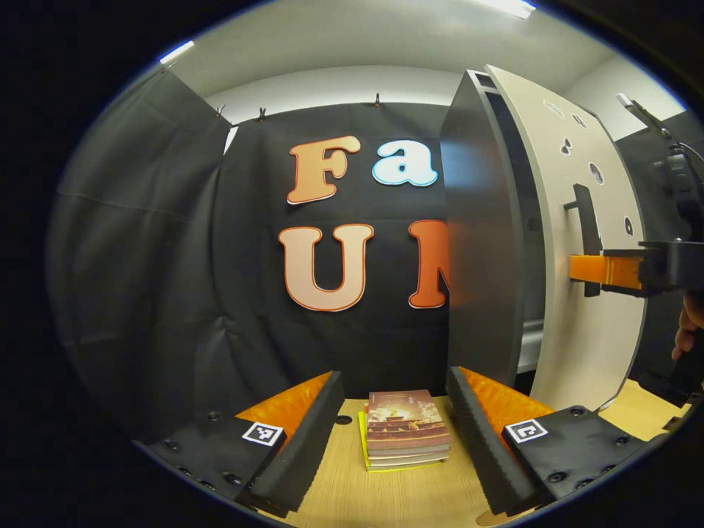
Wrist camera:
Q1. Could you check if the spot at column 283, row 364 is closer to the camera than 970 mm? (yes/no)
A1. yes

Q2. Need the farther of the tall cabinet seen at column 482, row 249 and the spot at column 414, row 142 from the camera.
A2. the spot at column 414, row 142

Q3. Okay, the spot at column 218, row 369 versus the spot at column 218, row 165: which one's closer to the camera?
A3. the spot at column 218, row 369

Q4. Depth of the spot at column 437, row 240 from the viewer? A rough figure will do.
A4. 675 mm

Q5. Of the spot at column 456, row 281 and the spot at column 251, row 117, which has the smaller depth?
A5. the spot at column 456, row 281

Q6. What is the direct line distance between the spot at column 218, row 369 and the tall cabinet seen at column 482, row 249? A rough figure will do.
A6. 883 mm

